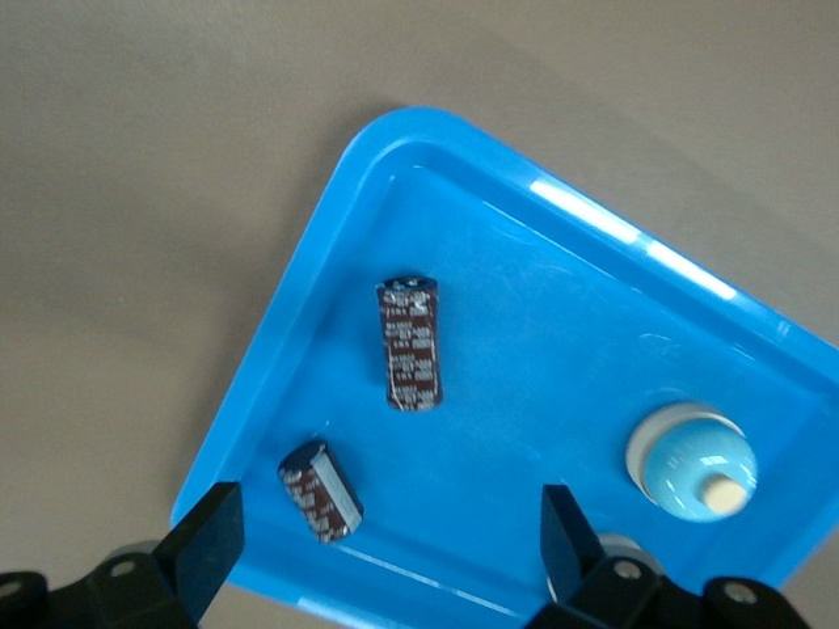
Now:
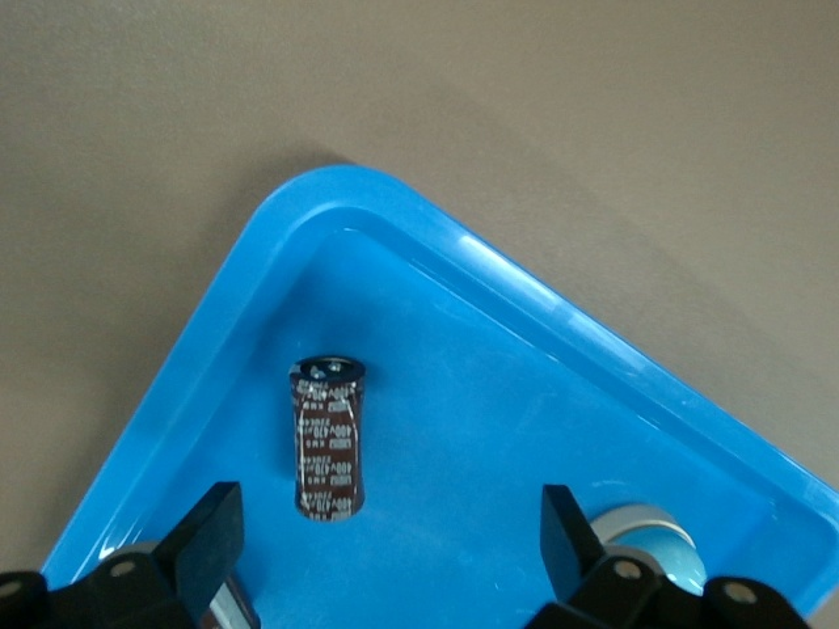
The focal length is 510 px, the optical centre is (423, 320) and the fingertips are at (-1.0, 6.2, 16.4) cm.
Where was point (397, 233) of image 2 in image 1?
[459, 163]
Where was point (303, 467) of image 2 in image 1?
[392, 365]
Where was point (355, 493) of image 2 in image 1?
[436, 387]
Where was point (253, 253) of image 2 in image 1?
[342, 190]
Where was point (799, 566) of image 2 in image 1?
out of view
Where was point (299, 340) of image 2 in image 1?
[381, 264]
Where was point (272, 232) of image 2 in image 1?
[356, 170]
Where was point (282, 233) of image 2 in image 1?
[364, 170]
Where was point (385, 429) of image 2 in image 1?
[457, 337]
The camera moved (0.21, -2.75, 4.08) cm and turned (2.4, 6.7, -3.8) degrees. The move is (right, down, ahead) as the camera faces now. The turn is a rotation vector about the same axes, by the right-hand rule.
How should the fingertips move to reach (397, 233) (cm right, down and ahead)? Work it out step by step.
In image 1: (459, 163)
Lens distortion: small
Corrected for the turn = (459, 163) rotated by (-2.4, -6.7, 3.8) degrees = (409, 187)
Disparity in y = 187 − 233 = -46 px
Pixels from centre = 187 − 320 = -133 px
Depth = (focal length × move down − pixels from centre × move ahead) ÷ disparity = (510 × (-2.75) − (-133) × 4.08) ÷ (-46) = (-1402.5 − (-542.64)) ÷ (-46) = -859.86 ÷ (-46) = 18.7 cm
Right of the camera = (x − centre x) × depth ÷ focal length = (397 − 423) × 18.7 ÷ 510 = -1.0 cm
Down from the camera = (y − centre y) × depth ÷ focal length = (233 − 320) × 18.7 ÷ 510 = -3.2 cm
From the fingertips = (right, down, depth) − fingertips = (-1.0, -3.2, 18.7) − (-1.0, 6.2, 16.4) = (0.0, -9.4, 2.3) cm
Would the fingertips close on that exact spot? no
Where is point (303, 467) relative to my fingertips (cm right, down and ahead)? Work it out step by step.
In image 1: (392, 365)
Lens distortion: small
Corrected for the turn = (392, 365) rotated by (-2.4, -6.7, 3.8) degrees = (327, 383)
Disparity in y = 383 − 467 = -84 px
Pixels from centre = 383 − 320 = 63 px
Depth = (focal length × move down − pixels from centre × move ahead) ÷ disparity = (510 × (-2.75) − 63 × 4.08) ÷ (-84) = (-1402.5 − 257.04) ÷ (-84) = -1659.54 ÷ (-84) = 19.8 cm
Right of the camera = (x − centre x) × depth ÷ focal length = (303 − 423) × 19.8 ÷ 510 = -4.7 cm
Down from the camera = (y − centre y) × depth ÷ focal length = (467 − 320) × 19.8 ÷ 510 = 5.7 cm
From the fingertips = (right, down, depth) − fingertips = (-4.7, 5.7, 19.8) − (-1.0, 6.2, 16.4) = (-3.7, -0.5, 3.4) cm
Would the fingertips close on that exact spot? no
